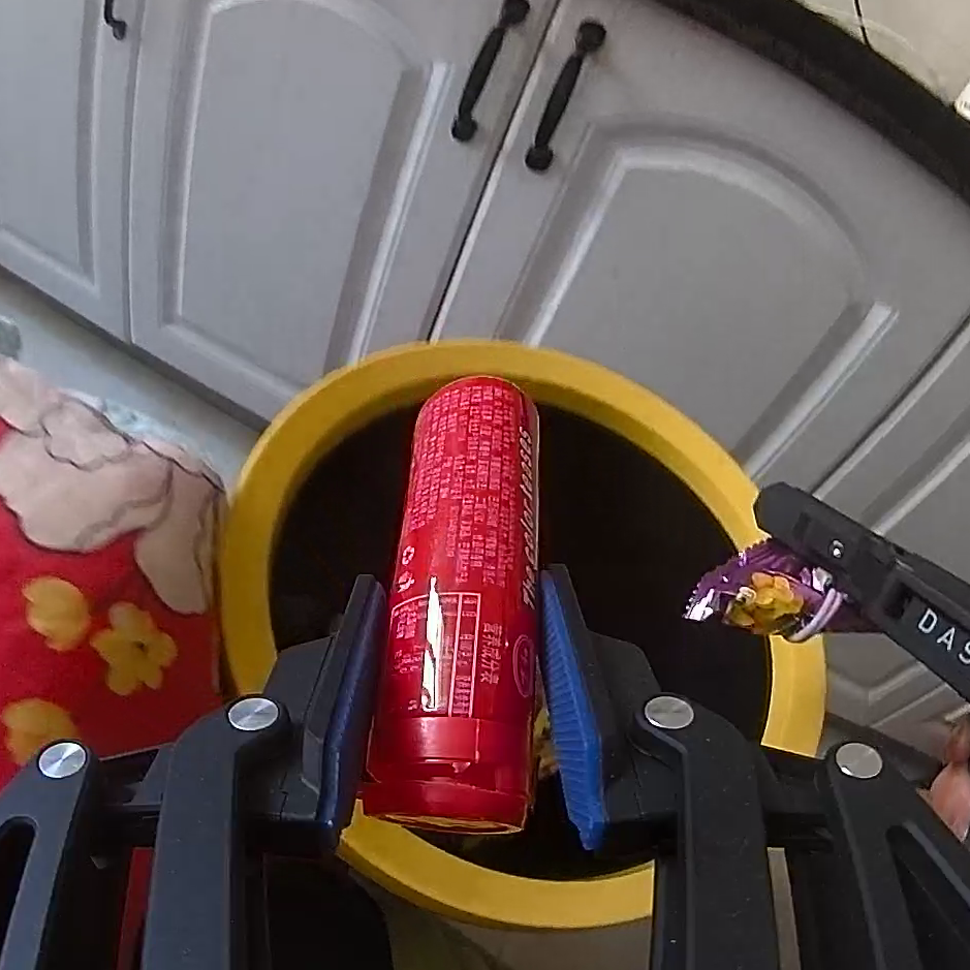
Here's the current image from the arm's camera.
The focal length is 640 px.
Poking the yellow-rimmed round bin at pixel (646, 502) so it moves toward the image's vertical centre line: left or right side?
=> Right.
Would tapping the yellow-rimmed round bin at pixel (646, 502) from the left move it closer to the middle of the image?
=> No.
